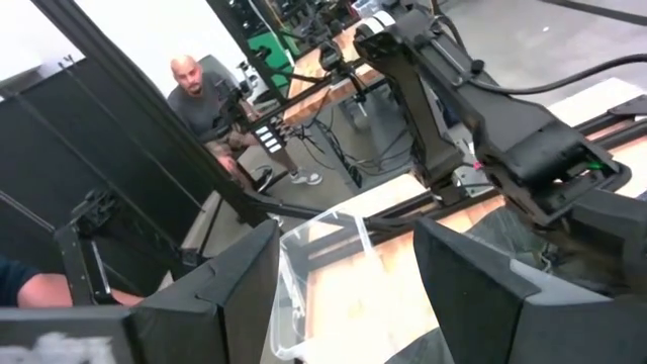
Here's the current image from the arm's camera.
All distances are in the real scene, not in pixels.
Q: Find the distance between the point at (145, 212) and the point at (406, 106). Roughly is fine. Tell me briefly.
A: It's about 10 ft.
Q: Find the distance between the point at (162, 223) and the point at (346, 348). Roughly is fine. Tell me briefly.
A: It's about 10 ft.
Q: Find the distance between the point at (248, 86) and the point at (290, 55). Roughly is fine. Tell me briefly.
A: It's about 2 ft.
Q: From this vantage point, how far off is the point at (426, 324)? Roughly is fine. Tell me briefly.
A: Depth: 2 ft.
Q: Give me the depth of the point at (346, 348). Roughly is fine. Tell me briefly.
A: Somewhere near 2 ft.
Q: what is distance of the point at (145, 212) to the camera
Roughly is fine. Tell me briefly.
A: That's 10 ft.
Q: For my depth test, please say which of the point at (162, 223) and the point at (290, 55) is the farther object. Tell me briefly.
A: Farther: the point at (162, 223)
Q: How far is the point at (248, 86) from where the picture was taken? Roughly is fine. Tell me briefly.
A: Depth: 6 ft.
